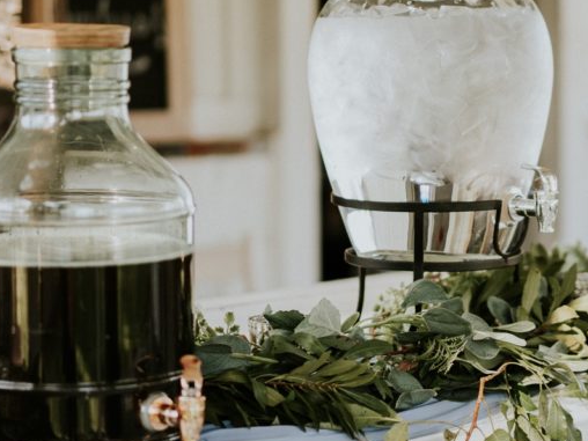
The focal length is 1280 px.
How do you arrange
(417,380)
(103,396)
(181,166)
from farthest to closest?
(181,166), (417,380), (103,396)

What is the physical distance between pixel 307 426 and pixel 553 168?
10.5ft

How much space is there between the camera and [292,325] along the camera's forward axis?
118cm

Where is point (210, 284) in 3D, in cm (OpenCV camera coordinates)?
(-24, 18, 369)

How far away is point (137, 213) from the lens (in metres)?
0.95

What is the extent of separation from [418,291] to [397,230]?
89mm

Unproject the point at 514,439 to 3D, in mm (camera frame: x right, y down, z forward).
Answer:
(182, 181, 1061)

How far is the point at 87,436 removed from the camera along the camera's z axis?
94cm

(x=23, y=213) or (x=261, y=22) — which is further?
(x=261, y=22)

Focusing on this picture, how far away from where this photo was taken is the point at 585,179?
411 centimetres

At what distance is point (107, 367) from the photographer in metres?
0.92

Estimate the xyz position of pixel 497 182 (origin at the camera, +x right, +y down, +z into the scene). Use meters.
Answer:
(0.19, -0.04, 1.20)

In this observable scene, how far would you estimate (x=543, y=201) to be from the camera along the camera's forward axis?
1.18 meters

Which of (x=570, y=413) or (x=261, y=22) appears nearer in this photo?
(x=570, y=413)

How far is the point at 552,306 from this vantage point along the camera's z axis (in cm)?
126

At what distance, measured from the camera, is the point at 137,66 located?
140 inches

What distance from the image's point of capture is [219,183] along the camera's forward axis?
12.1 ft

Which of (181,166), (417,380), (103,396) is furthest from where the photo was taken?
(181,166)

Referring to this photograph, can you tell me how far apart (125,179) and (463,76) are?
1.21ft

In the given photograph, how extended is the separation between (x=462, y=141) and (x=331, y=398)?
278mm

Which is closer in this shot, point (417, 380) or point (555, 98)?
point (417, 380)

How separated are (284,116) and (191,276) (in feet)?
9.02

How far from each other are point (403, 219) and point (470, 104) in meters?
0.13
